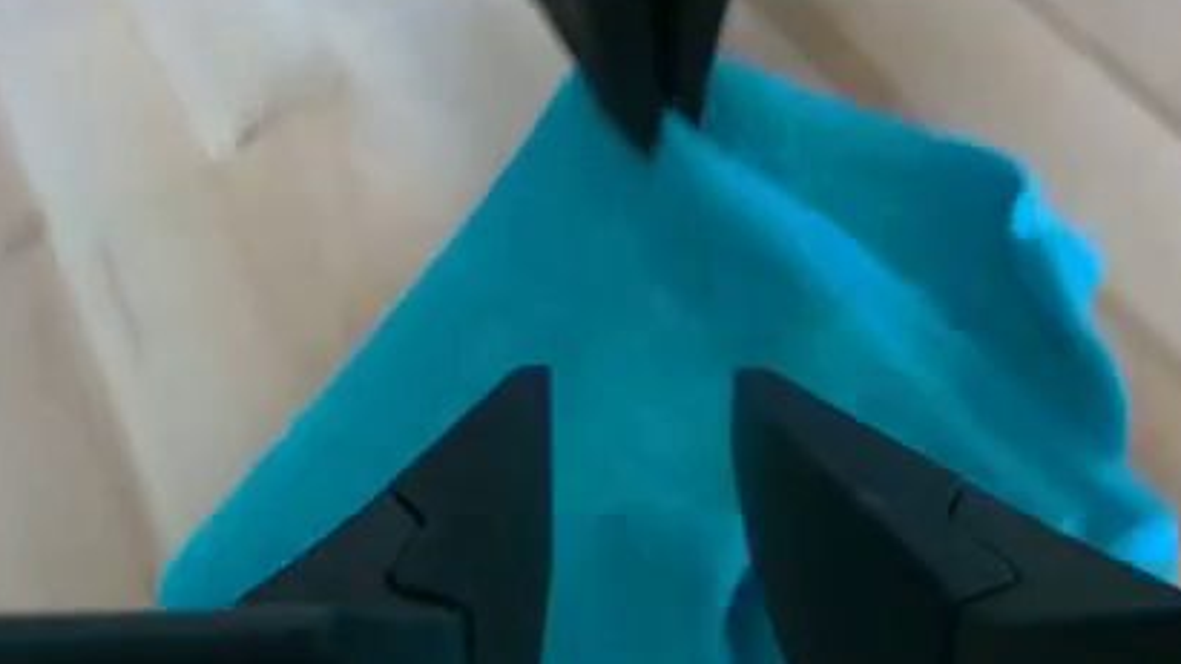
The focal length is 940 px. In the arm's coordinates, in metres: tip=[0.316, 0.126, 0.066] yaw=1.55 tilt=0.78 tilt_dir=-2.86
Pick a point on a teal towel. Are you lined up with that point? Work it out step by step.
Teal towel: pixel (831, 248)
Spot straight below the gripper: (748, 493)
Gap right in the image ≈ 0.020 m
Gap up in the image ≈ 0.045 m
Image right, in the arm's axes = (cos(yaw), sin(yaw)) = (cos(1.55), sin(1.55)) = (0.021, 1.000)
Image up, in the arm's axes = (-sin(yaw), cos(yaw)) = (-1.000, 0.021)
Move = gap right × image right + gap up × image up = 0.020 × (0.021, 1.000) + 0.045 × (-1.000, 0.021) = (-0.045, 0.021) m
Goal = tip + move = (0.316, 0.126) + (-0.045, 0.021) = (0.271, 0.147) m
Length of the move = √((-0.045)² + 0.021²) = 0.050 m
Lined up (within 0.02 m)? 0.050 ≥ 0.02, so no
